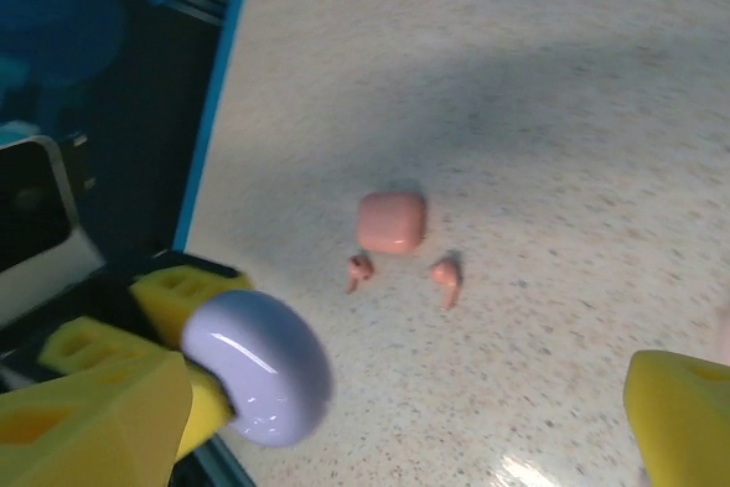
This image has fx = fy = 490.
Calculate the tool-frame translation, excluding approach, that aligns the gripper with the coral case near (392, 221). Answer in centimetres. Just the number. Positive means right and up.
[-0.7, -9.6]

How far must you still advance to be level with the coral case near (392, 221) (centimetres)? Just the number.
23.0

